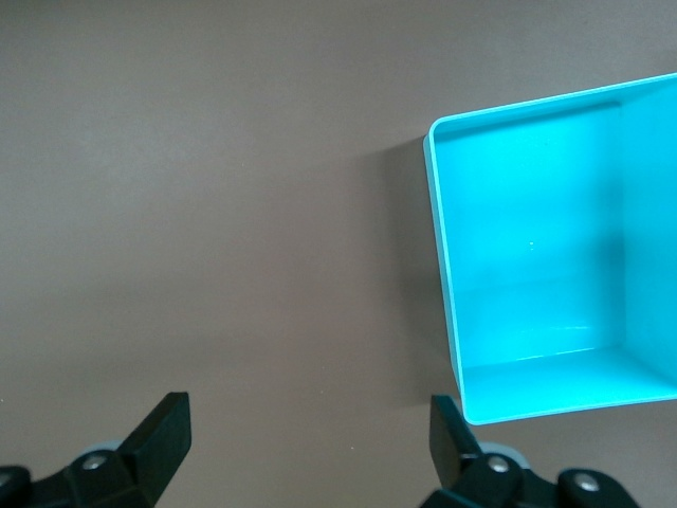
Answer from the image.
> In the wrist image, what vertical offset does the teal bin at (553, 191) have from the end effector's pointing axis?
9.8 cm up
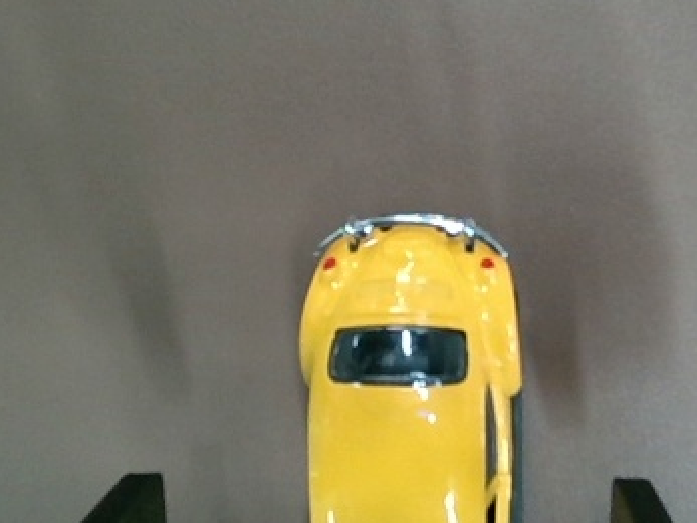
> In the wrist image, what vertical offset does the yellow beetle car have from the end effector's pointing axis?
4.0 cm up
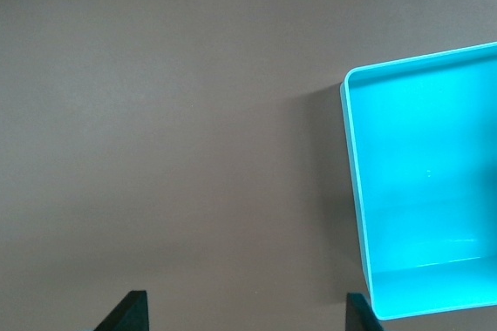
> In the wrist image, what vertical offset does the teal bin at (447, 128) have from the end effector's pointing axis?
9.4 cm up
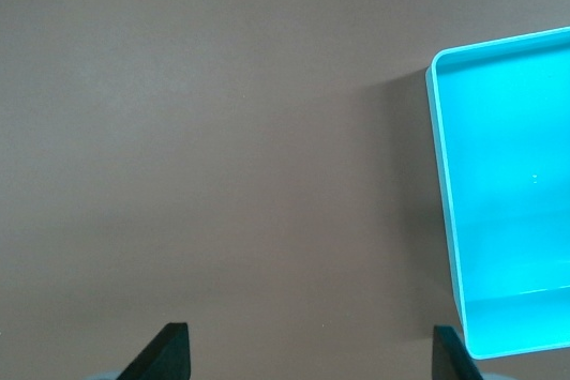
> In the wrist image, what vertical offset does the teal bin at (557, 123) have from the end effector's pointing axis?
9.4 cm up
